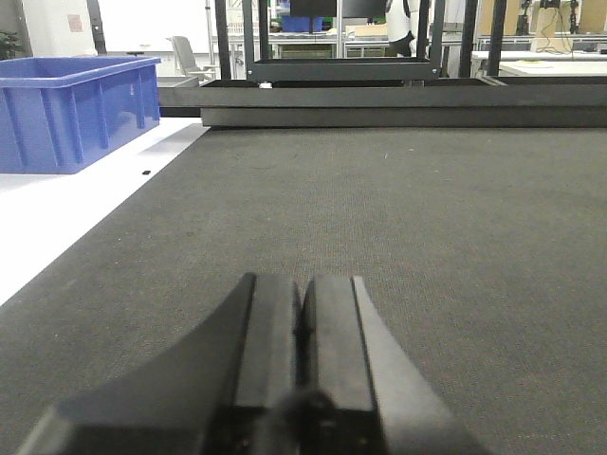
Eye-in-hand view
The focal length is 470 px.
Tell me if the spot at (x=554, y=336) is nearer to the camera than 50 cm. Answer: yes
Give a pixel on a blue bin, and its distance along the optical axis in centimeters. Answer: (x=77, y=108), 84.2 cm
Depth-wise, how much farther is the spot at (x=288, y=251) than the spot at (x=559, y=356)? Answer: 15.9 cm
